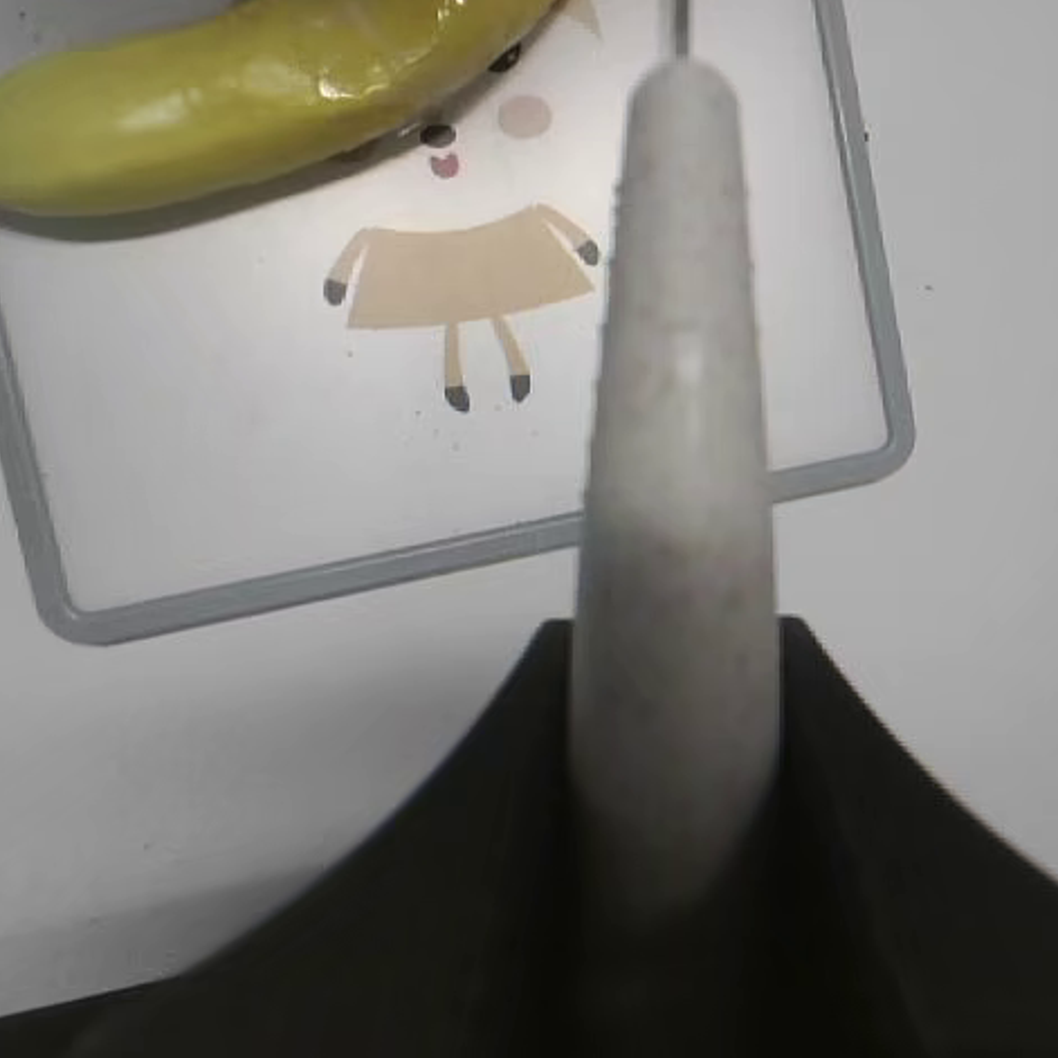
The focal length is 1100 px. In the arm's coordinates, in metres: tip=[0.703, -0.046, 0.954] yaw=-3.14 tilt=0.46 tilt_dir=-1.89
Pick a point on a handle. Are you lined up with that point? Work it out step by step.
Handle: pixel (672, 497)
Going straight down, the gripper lands at: (676, 708)
Offset right in the image: about -0.006 m
Offset up in the image: about 0.023 m
Image right, in the arm's axes = (cos(yaw), sin(yaw)) = (cos(-3.14), sin(-3.14)) = (-1.000, -0.002)
Image up, in the arm's axes = (-sin(yaw), cos(yaw)) = (0.002, -1.000)
Move = offset right * image right + offset up * image up = -0.006 * (-1.000, -0.002) + 0.023 * (0.002, -1.000) = (0.006, -0.023) m
New position = tip + move = (0.703, -0.046) + (0.006, -0.023) = (0.709, -0.069) m
Length of the move = sqrt(0.006^2 + (-0.023)^2) = 0.024 m
Lined up (within 0.02 m)? 0.024 >= 0.02, so no
